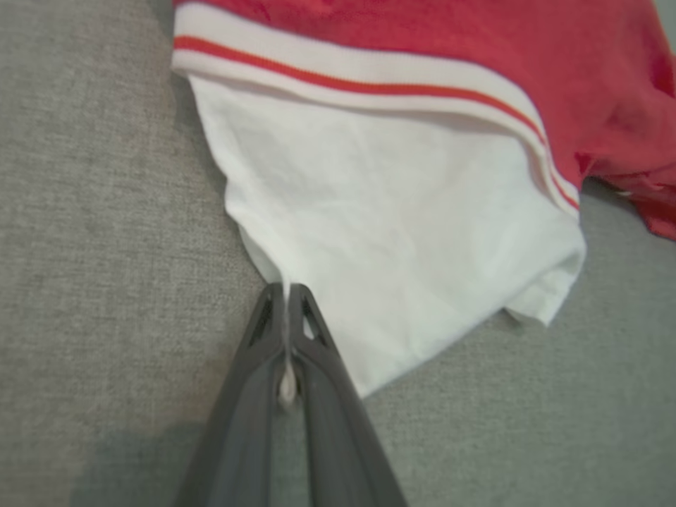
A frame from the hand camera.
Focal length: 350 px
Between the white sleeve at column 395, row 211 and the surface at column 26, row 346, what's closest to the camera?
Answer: The surface at column 26, row 346
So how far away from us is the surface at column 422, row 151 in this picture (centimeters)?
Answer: 11.5 cm
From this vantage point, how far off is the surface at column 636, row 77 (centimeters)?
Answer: 15.4 cm
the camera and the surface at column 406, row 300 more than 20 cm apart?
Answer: Nope
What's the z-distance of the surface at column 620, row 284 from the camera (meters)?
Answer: 0.181 m
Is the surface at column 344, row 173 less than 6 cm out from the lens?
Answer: Nope
